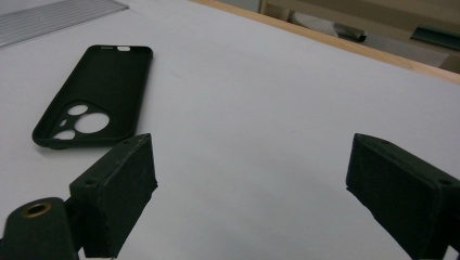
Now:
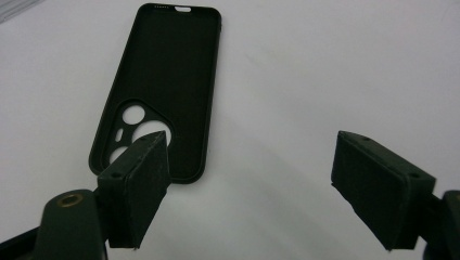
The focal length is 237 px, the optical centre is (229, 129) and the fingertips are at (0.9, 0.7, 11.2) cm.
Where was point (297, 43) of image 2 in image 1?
[211, 65]
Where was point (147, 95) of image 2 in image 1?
[90, 97]
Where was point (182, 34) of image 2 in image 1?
[122, 62]
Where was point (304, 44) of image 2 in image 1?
[216, 66]
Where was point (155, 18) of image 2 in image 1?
[101, 54]
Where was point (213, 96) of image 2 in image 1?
[145, 96]
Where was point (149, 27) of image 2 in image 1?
[95, 58]
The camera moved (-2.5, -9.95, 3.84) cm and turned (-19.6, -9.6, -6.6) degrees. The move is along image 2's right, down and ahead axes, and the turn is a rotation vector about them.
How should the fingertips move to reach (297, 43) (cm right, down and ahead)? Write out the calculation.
Match in image 1: (211, 65)
Lens distortion: small
Without the rotation = (211, 65) rotated by (19.6, 9.6, 6.6) degrees = (266, -35)
Disparity in y = -35 − 43 = -78 px
Pixels from centre = -35 − 129 = -164 px
Depth = (focal length × move down − pixels from centre × move ahead) ÷ disparity = (237 × (-9.95) − (-164) × 3.84) ÷ (-78) = (-2358.15 − (-629.76)) ÷ (-78) = -1728.39 ÷ (-78) = 22.2 cm
Right of the camera = (x − centre x) × depth ÷ focal length = (297 − 229) × 22.2 ÷ 237 = 6.4 cm
Down from the camera = (y − centre y) × depth ÷ focal length = (43 − 129) × 22.2 ÷ 237 = -8.1 cm
From the fingertips = (right, down, depth) − fingertips = (6.4, -8.1, 22.2) − (0.9, 0.7, 11.2) = (5.5, -8.8, 11.0) cm
Is that point where the fingertips would close? no
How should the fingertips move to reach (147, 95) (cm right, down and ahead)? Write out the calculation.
Match in image 1: (90, 97)
Lens distortion: small
Without the rotation = (90, 97) rotated by (19.6, 9.6, 6.6) degrees = (136, -2)
Disparity in y = -2 − 95 = -97 px
Pixels from centre = -2 − 129 = -131 px
Depth = (focal length × move down − pixels from centre × move ahead) ÷ disparity = (237 × (-9.95) − (-131) × 3.84) ÷ (-97) = (-2358.15 − (-503.04)) ÷ (-97) = -1855.11 ÷ (-97) = 19.1 cm
Right of the camera = (x − centre x) × depth ÷ focal length = (147 − 229) × 19.1 ÷ 237 = -6.6 cm
Down from the camera = (y − centre y) × depth ÷ focal length = (95 − 129) × 19.1 ÷ 237 = -2.7 cm
From the fingertips = (right, down, depth) − fingertips = (-6.6, -2.7, 19.1) − (0.9, 0.7, 11.2) = (-7.5, -3.4, 7.9) cm
Is that point where the fingertips would close? no
